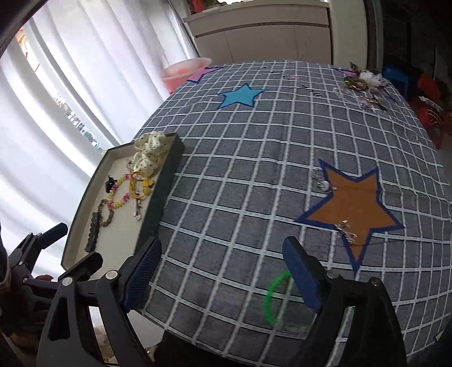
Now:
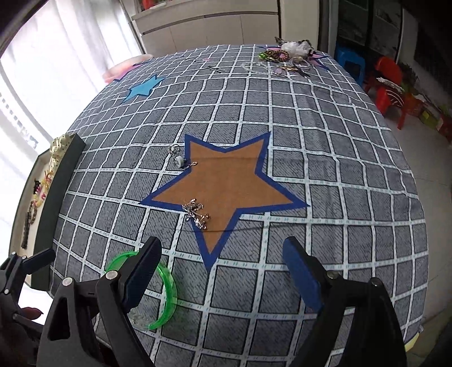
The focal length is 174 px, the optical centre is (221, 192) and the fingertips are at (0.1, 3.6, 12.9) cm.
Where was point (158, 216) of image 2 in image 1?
[314, 233]
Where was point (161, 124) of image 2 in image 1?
[289, 142]
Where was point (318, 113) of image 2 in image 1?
[401, 151]
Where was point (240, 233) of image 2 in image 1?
[372, 246]
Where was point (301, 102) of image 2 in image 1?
[389, 139]
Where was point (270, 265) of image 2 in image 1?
[387, 268]
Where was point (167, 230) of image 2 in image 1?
[324, 246]
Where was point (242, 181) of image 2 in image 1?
[369, 207]
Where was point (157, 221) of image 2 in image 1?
[313, 238]
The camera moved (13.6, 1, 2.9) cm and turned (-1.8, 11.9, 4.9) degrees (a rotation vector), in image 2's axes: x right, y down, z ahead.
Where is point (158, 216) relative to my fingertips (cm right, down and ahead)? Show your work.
In image 1: (314, 233)
Lens distortion: too large to triangulate
Depth ≈ 16.6 cm
Right of the camera ≈ -6.3 cm
Down from the camera ≈ 2.3 cm
Offset = (right, down, depth) - fingertips = (-6.3, 2.3, 16.6) - (0.1, 3.6, 12.9) = (-6.4, -1.3, 3.7) cm
Between the fingers? no
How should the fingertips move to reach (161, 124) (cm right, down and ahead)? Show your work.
In image 1: (289, 142)
Lens distortion: too large to triangulate
Depth ≈ 23.7 cm
Right of the camera ≈ -9.0 cm
Down from the camera ≈ -10.4 cm
Offset = (right, down, depth) - fingertips = (-9.0, -10.4, 23.7) - (0.1, 3.6, 12.9) = (-9.1, -14.0, 10.8) cm
Between the fingers? no
